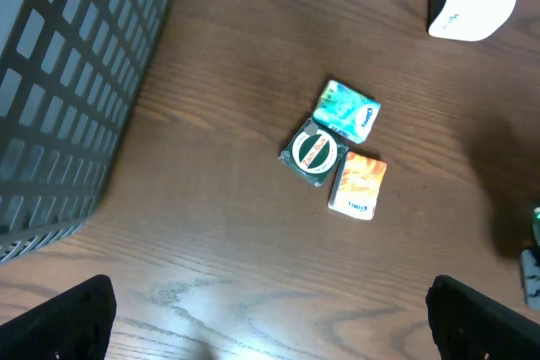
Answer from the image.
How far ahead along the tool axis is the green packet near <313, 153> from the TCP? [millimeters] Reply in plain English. Around 304 mm to go.
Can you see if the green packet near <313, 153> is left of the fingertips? no
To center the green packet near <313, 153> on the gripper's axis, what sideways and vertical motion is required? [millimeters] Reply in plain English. The gripper should go 55 mm right and 74 mm down.
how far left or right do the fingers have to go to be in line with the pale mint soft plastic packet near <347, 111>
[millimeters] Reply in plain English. 97 mm right.
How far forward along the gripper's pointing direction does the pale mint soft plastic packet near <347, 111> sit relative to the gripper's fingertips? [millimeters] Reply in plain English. Estimated 327 mm.
